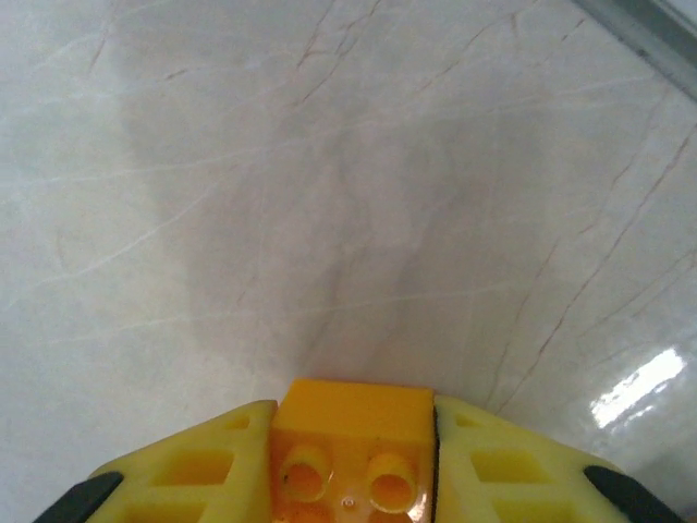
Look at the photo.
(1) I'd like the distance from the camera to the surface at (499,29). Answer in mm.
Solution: About 77 millimetres.
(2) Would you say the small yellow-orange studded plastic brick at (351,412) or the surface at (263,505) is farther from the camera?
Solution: Farther: the small yellow-orange studded plastic brick at (351,412)
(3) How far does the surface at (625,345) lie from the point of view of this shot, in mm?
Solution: It's about 84 millimetres away.
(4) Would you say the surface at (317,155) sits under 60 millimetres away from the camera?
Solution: no
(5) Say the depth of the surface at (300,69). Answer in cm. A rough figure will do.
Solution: Estimated at 9 centimetres.
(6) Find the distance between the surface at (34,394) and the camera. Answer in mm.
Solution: It's about 131 millimetres away.
